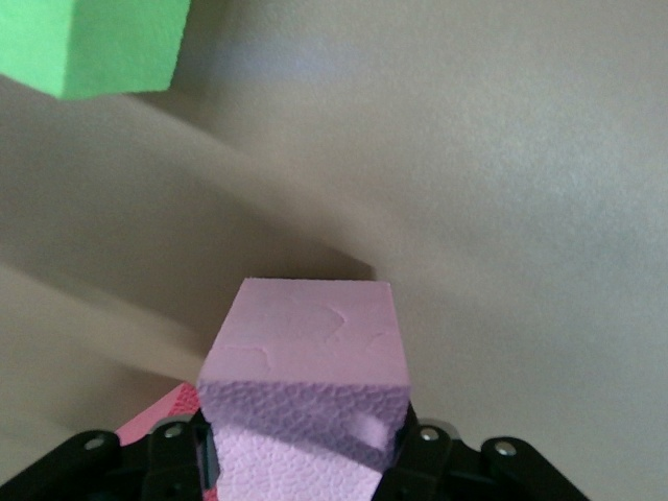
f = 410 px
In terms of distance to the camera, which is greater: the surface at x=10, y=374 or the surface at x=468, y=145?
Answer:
The surface at x=10, y=374.
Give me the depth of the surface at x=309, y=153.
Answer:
15.5 cm.
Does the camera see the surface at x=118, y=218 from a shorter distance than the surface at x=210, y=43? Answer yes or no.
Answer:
No.
